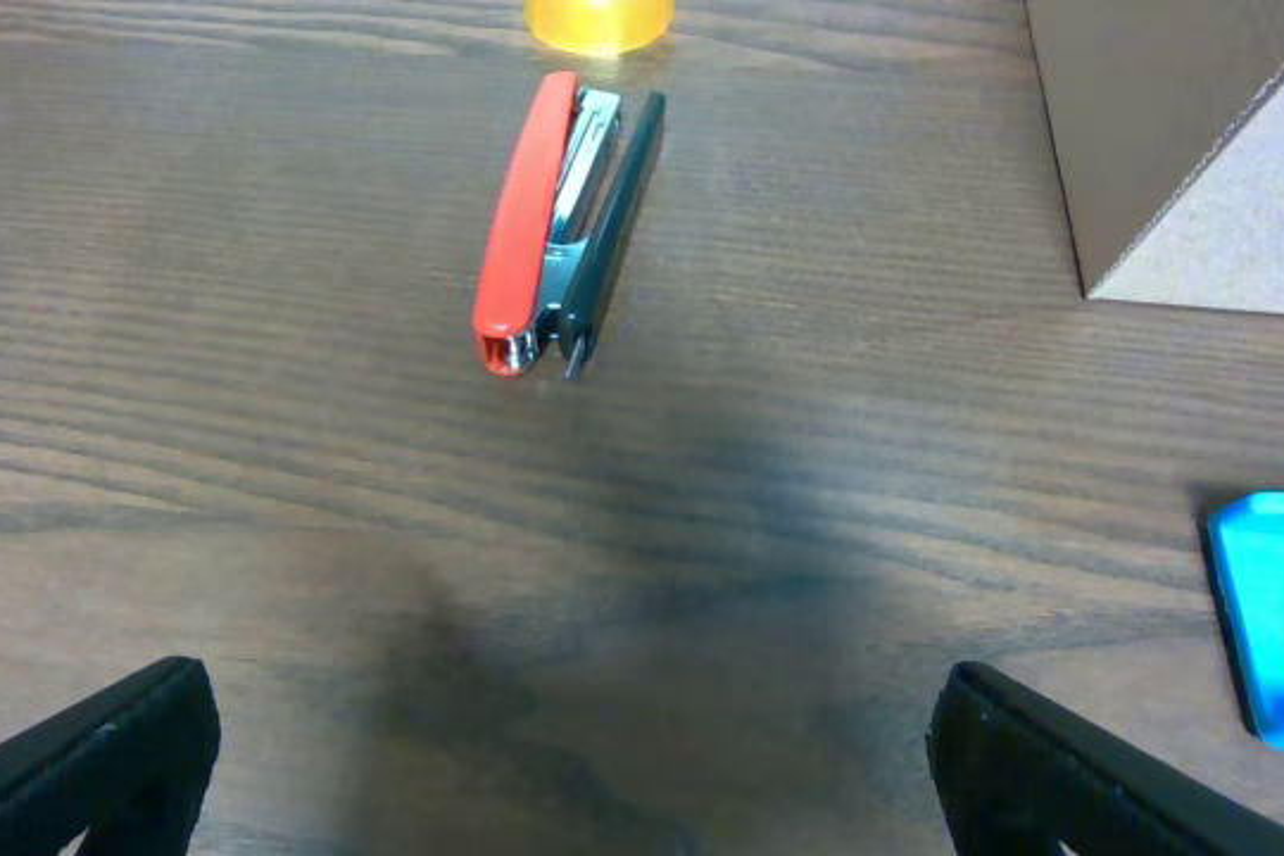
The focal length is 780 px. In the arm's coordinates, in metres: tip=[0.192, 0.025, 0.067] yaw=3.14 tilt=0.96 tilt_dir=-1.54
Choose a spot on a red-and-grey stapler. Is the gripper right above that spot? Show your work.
Red-and-grey stapler: at (562, 227)
Spot straight below the gripper: (579, 766)
Gap right in the picture ≈ -0.004 m
Gap up in the picture ≈ 0.133 m
Picture right, in the arm's axes = (cos(yaw), sin(yaw)) = (cos(3.14), sin(3.14)) = (-1.000, 0.002)
Picture up, in the arm's axes = (-sin(yaw), cos(yaw)) = (-0.002, -1.000)
Move = gap right * picture right + gap up * picture up = -0.004 * (-1.000, 0.002) + 0.133 * (-0.002, -1.000) = (0.004, -0.133) m
Target = tip + move = (0.192, 0.025) + (0.004, -0.133) = (0.196, -0.108) m
Distance to move = sqrt(0.004^2 + (-0.133)^2) = 0.133 m
Lined up (within 0.02 m)? 0.133 >= 0.02, so no
